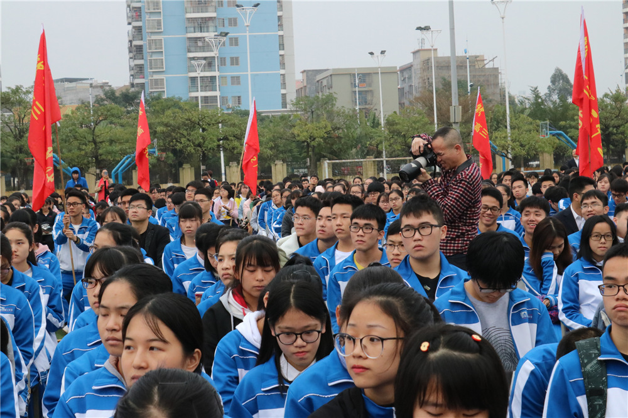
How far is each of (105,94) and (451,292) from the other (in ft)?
224

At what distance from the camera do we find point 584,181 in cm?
790

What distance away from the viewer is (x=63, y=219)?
25.4 feet

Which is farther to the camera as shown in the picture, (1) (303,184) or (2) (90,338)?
(1) (303,184)

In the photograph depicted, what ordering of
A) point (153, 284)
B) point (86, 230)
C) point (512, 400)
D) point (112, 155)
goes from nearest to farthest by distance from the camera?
point (512, 400), point (153, 284), point (86, 230), point (112, 155)

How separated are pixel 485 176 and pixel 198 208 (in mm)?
8708

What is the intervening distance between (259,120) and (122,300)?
49.3m

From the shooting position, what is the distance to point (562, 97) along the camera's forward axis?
51562mm

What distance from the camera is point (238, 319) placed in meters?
3.88

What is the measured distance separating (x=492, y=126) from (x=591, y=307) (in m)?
43.6

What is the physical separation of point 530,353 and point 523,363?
58 mm

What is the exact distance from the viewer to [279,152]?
4041 centimetres

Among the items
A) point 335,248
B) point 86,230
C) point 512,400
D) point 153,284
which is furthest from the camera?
point 86,230

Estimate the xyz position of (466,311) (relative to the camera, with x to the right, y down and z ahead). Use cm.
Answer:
(77, 52, 355)

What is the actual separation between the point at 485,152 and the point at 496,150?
23.1 m

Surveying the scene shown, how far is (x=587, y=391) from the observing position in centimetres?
251

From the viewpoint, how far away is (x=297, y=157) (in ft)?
134

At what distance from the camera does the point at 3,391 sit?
10.3 ft

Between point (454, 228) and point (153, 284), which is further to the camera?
point (454, 228)

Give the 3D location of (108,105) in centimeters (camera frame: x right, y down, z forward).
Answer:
(-1066, -536, 3656)

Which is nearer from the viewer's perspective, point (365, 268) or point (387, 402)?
point (387, 402)

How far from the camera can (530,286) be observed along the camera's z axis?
5.38 m

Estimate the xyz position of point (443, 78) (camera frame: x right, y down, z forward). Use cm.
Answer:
(1294, -1306, 7038)
